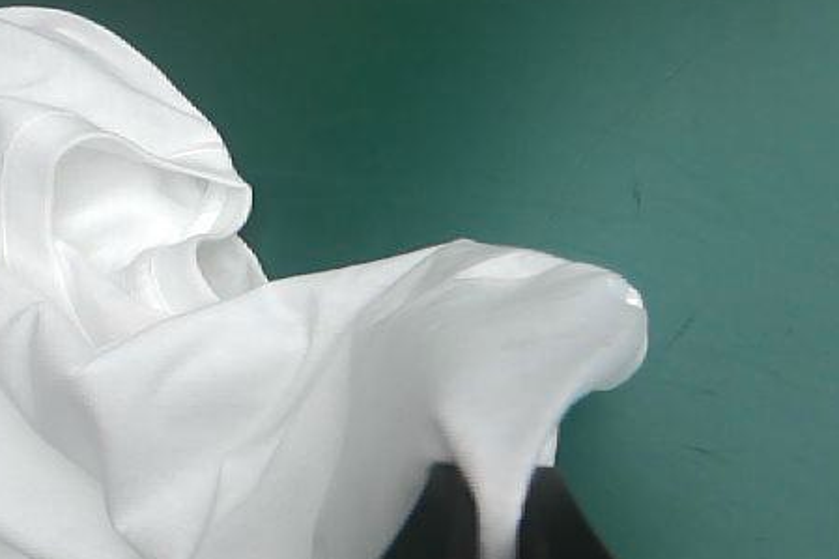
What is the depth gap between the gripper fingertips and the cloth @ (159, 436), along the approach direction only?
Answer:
The forward offset of the cloth @ (159, 436) from the gripper's fingertips along the approach axis is 13.4 centimetres.
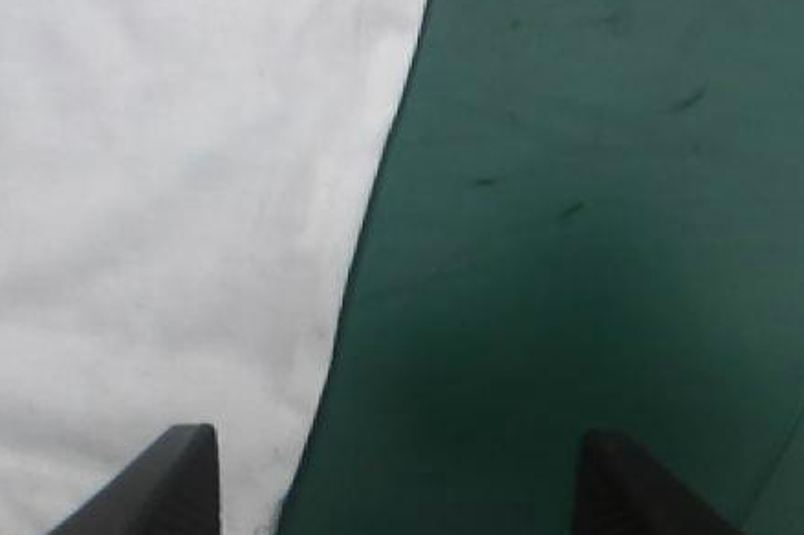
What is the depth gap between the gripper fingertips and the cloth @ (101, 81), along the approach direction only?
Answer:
The forward offset of the cloth @ (101, 81) from the gripper's fingertips along the approach axis is 10.4 centimetres.
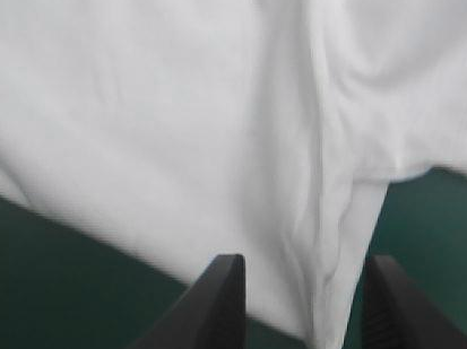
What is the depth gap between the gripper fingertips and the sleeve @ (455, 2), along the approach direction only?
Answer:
The forward offset of the sleeve @ (455, 2) from the gripper's fingertips along the approach axis is 10.7 centimetres.
